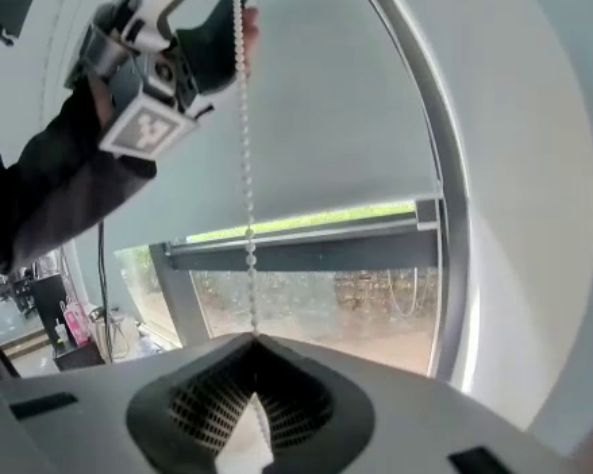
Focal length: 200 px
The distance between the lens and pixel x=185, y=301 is 0.781 meters.
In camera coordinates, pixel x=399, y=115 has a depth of 0.268 meters.
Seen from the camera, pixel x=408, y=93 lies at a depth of 0.254 meters.
